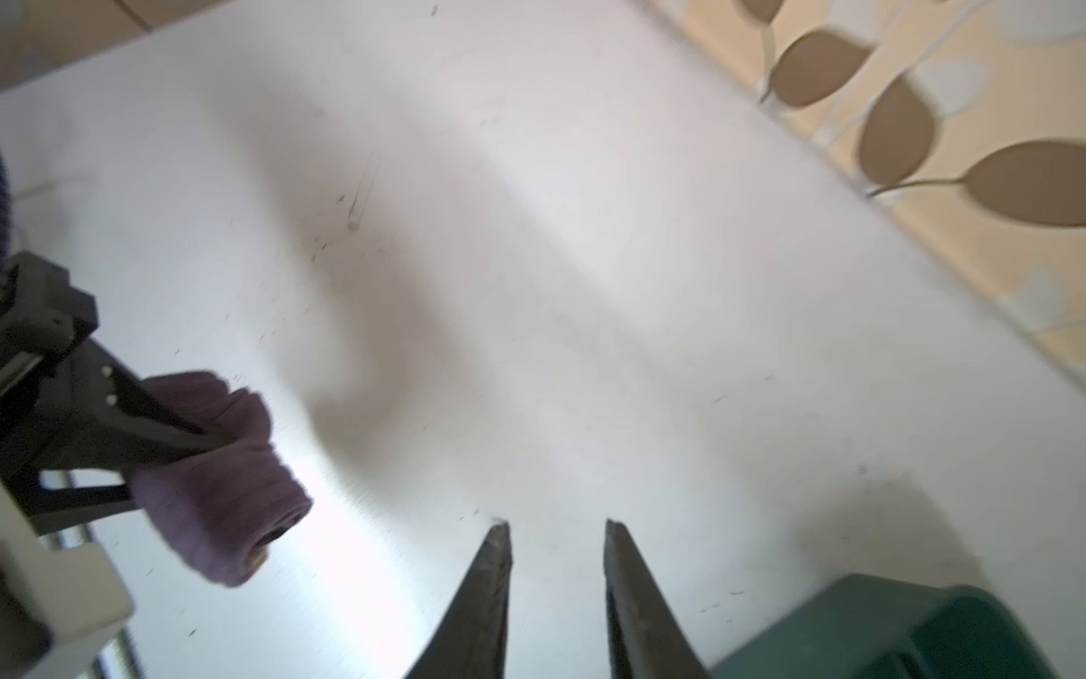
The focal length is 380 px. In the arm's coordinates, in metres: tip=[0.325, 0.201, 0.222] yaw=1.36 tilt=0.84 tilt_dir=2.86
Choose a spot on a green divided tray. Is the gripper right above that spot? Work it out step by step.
Green divided tray: at (877, 628)
Where the gripper would land: (531, 506)
Gap right in the picture ≈ 0.193 m
Gap up in the picture ≈ -0.058 m
Picture right, in the arm's axes = (cos(yaw), sin(yaw)) = (cos(1.36), sin(1.36)) = (0.209, 0.978)
Picture up, in the arm's axes = (-sin(yaw), cos(yaw)) = (-0.978, 0.209)
Move = gap right · picture right + gap up · picture up = 0.193 · (0.209, 0.978) + (-0.058) · (-0.978, 0.209) = (0.097, 0.177) m
New position = tip + move = (0.325, 0.201) + (0.097, 0.177) = (0.422, 0.378) m
Length of the move = √(0.097² + 0.177²) = 0.202 m
Lined up (within 0.02 m)? 0.202 ≥ 0.02, so no
